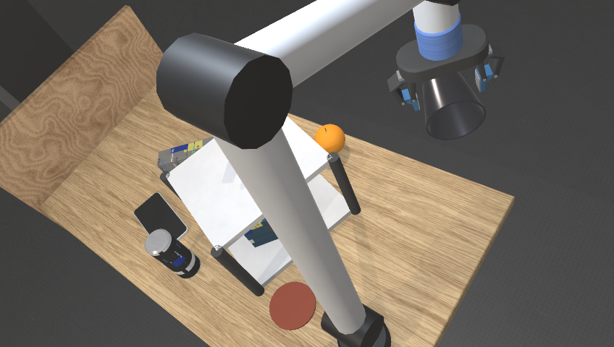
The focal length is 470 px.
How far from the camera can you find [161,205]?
43.62 inches

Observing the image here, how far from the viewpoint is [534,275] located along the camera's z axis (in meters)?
1.467

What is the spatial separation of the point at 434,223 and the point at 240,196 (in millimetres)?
368

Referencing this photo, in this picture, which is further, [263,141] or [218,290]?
[218,290]

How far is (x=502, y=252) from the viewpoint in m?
1.534

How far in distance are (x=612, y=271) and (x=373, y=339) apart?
3.512ft

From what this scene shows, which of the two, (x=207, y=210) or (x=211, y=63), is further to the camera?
(x=207, y=210)

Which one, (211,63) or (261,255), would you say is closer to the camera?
(211,63)

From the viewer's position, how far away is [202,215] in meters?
0.820

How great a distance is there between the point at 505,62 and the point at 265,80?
1.906 metres

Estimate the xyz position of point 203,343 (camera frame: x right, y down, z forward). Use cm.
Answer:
(-36.7, 60.4, 166.7)

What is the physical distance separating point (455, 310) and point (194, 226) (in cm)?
57.8

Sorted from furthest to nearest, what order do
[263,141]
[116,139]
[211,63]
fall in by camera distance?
[116,139], [263,141], [211,63]

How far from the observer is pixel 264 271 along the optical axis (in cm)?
92.5

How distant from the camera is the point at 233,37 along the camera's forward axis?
2.635 metres

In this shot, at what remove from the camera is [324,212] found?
95.9 centimetres

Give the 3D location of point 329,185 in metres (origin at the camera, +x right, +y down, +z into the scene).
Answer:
(0.048, 0.025, 0.993)

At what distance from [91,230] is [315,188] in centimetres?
57.1

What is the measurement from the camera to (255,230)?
2.998ft

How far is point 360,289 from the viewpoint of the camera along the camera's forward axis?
0.861 meters

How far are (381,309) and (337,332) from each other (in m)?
0.155

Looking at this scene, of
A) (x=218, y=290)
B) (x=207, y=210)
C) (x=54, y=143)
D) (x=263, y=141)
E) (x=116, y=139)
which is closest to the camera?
(x=263, y=141)

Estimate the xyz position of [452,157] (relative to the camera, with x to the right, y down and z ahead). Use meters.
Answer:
(0.553, -0.059, 1.787)
